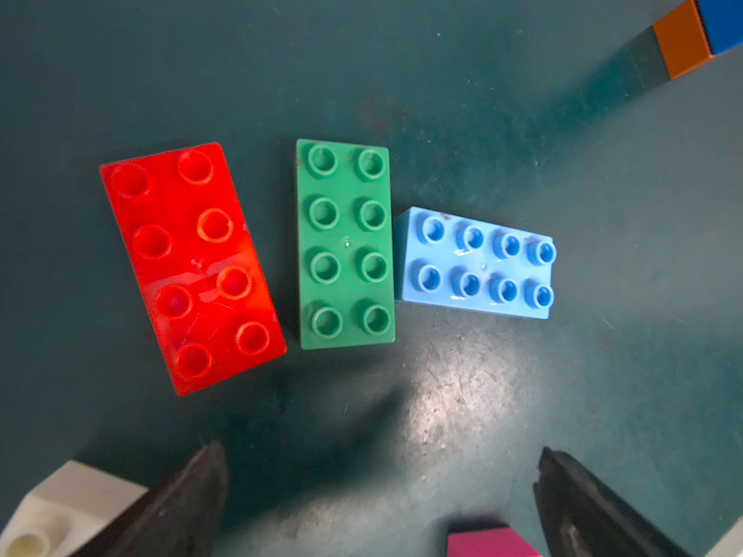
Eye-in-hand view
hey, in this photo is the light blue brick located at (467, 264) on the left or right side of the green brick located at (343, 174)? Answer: right
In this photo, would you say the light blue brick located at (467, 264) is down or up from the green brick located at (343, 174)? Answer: down
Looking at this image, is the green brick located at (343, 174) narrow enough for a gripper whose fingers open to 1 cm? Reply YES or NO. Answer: NO
